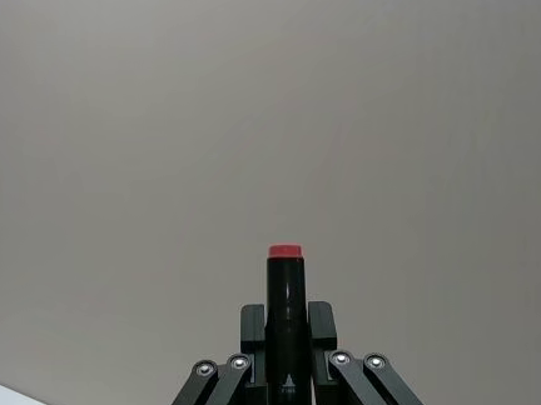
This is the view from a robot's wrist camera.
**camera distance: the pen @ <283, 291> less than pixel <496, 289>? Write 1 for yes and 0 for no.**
1

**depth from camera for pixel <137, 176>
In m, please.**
The camera is 0.498 meters from pixel <137, 176>.

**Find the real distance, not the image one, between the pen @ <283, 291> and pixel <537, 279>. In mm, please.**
Approximately 242 millimeters.

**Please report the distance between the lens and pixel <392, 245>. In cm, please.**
37.4 centimeters from the camera.

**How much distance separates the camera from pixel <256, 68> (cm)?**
That's 42.3 centimeters.

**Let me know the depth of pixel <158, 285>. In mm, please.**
493 millimeters, roughly.

